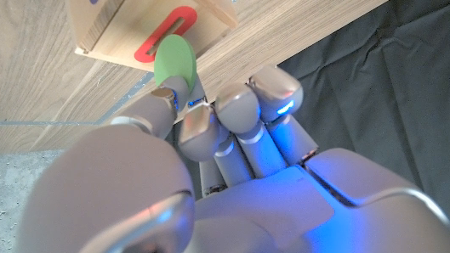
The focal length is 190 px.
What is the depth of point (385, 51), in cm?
39.4
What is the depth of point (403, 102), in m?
0.390
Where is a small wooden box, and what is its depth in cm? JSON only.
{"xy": [127, 12], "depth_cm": 11.5}
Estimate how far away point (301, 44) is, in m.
0.420
